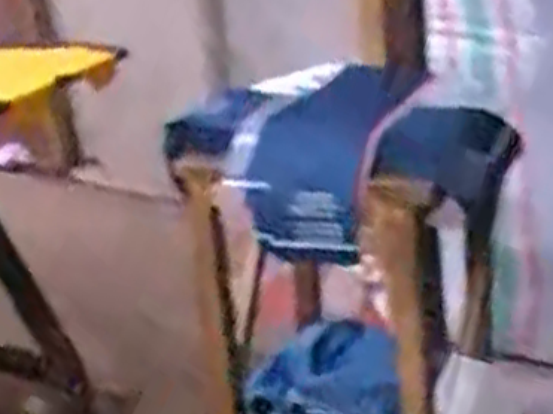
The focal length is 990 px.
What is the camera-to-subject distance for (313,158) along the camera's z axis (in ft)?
4.09

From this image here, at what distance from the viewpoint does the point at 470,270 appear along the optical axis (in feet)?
4.88

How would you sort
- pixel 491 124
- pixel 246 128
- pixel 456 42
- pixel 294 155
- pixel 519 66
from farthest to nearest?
pixel 456 42 > pixel 519 66 > pixel 294 155 > pixel 246 128 > pixel 491 124

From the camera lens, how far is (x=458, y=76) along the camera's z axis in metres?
2.40

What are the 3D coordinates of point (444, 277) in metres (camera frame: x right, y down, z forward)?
(0.252, 0.106, 1.502)

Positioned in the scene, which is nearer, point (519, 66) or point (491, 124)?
point (491, 124)

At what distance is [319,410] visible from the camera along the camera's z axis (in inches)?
48.39

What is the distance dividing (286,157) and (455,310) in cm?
44.2

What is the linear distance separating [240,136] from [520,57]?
1030 mm

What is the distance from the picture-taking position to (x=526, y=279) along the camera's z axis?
2.07 meters

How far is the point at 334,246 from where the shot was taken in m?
1.02

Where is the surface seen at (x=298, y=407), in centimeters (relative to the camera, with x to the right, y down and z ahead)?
(2.7, 24.7, 122.5)

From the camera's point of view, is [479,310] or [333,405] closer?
[333,405]

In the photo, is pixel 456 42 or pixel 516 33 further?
pixel 456 42

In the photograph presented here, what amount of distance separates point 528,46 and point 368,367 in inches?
38.14

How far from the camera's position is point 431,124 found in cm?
101.9

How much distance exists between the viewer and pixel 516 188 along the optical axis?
1.95 meters

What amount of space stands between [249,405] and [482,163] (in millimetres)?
460

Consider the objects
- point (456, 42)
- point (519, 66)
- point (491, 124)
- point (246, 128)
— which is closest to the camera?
point (491, 124)

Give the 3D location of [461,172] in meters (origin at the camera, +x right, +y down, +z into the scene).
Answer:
(0.191, -0.036, 1.039)

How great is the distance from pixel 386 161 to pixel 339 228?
6.05 inches

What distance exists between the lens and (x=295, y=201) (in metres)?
1.09

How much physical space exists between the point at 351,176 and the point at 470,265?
0.40 m
